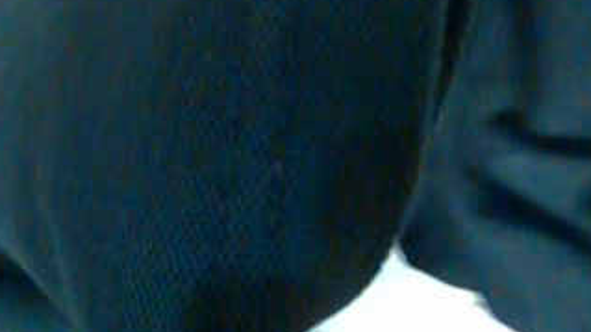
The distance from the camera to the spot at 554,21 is 14.0 centimetres.
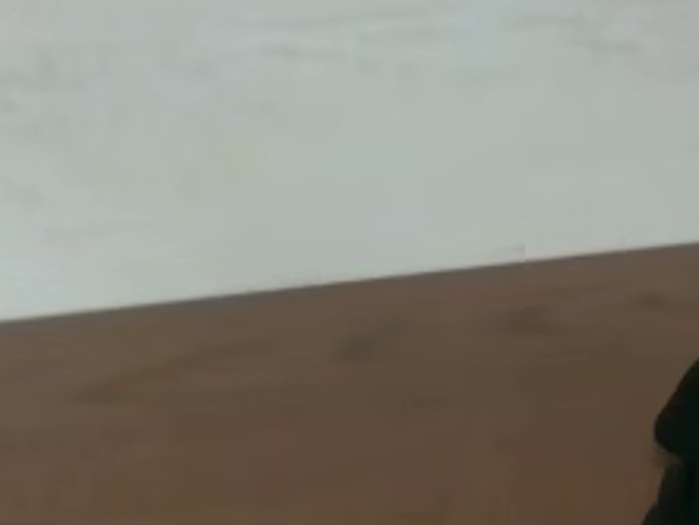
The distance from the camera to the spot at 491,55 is 57.9 centimetres.
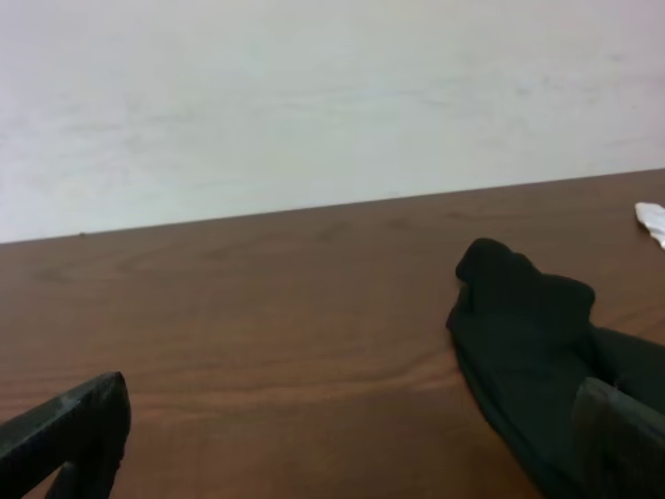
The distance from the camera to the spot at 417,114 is 57.1 centimetres.
